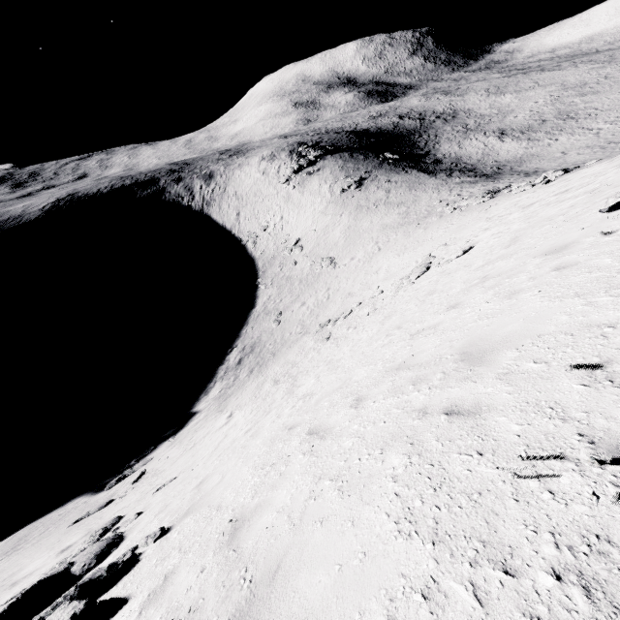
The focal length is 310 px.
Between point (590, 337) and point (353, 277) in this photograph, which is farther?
point (353, 277)

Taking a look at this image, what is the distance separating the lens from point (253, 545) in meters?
3.65

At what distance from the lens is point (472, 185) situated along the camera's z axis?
37.5 meters

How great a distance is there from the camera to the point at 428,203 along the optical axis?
37.3m

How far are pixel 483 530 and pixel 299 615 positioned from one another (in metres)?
1.46

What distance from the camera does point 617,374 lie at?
9.37ft

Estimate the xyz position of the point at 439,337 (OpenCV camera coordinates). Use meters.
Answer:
(2.80, 0.60, 6.72)

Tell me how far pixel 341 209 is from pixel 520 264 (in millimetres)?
43562

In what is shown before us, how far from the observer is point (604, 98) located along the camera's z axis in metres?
53.6

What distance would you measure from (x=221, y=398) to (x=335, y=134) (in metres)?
68.0

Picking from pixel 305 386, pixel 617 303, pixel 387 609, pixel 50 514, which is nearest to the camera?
pixel 387 609

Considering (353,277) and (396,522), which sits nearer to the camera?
(396,522)

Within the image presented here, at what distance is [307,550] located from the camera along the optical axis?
2.89 m

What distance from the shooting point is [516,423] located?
2.89m

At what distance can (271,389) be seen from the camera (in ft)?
63.9

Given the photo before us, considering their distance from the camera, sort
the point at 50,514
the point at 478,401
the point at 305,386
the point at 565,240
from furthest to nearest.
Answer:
the point at 50,514 → the point at 305,386 → the point at 565,240 → the point at 478,401

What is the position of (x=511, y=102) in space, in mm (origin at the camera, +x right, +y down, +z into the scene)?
(45609, -46922, 70000)

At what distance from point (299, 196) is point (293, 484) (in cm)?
5553

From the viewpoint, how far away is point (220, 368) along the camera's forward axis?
30.1 m

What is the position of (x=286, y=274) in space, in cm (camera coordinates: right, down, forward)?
(-342, -510, 4472)

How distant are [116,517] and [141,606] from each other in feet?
32.3

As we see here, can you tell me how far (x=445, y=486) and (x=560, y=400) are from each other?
138cm

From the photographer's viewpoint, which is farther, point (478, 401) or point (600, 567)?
point (478, 401)
